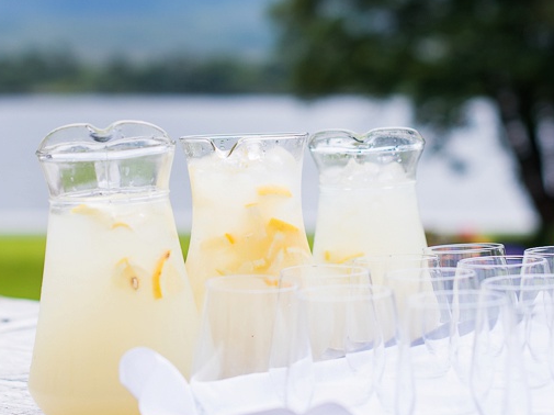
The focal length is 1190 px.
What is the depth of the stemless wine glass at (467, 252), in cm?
133.0
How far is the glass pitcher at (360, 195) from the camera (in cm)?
134.2
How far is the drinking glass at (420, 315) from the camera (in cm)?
114.3
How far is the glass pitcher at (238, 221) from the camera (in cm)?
131.8
